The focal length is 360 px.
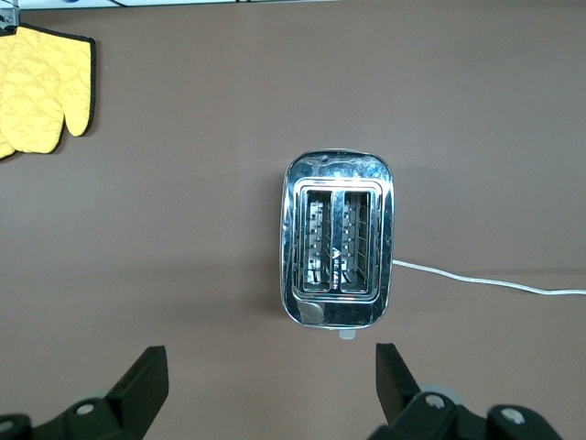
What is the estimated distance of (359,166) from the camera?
0.48 meters

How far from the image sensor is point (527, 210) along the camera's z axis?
656mm

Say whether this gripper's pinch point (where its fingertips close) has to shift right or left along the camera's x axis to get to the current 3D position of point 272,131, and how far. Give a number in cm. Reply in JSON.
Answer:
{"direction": "left", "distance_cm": 3.2}

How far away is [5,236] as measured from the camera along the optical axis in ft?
2.23

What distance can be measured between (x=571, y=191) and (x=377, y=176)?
0.44 metres

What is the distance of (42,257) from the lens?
26.79 inches

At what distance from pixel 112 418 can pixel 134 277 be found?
0.64m

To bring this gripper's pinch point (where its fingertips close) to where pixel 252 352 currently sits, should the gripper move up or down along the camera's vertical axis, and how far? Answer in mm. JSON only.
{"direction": "down", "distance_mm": 192}

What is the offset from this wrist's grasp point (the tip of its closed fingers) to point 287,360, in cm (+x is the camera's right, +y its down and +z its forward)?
(-0.3, 20.8, 51.6)

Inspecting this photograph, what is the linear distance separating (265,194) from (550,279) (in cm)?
56.0

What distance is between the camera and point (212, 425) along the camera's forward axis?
27.12 inches

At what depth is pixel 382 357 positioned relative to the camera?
14.2 cm

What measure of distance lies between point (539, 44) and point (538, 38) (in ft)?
0.04

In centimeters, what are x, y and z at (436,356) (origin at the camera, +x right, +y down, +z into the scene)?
(26.9, 25.7, 67.2)

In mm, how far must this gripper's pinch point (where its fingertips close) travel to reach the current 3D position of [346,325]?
349

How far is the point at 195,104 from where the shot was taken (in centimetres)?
66.5

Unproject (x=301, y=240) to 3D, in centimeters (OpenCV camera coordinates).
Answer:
(0.9, 2.6, 48.8)

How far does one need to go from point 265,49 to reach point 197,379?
2.109ft

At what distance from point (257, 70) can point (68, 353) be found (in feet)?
2.17

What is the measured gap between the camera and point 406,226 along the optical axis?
663 mm

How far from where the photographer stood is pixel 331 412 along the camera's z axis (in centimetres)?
68.1

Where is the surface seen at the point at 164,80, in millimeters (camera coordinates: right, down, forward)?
(-247, -267, 665)
